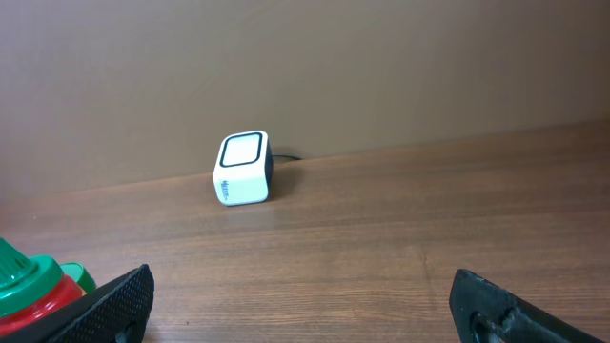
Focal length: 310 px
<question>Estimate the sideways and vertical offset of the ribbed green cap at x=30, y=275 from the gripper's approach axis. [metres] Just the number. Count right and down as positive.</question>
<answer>[-0.226, 0.114]</answer>
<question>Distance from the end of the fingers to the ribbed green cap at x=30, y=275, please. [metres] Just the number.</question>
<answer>0.281</answer>
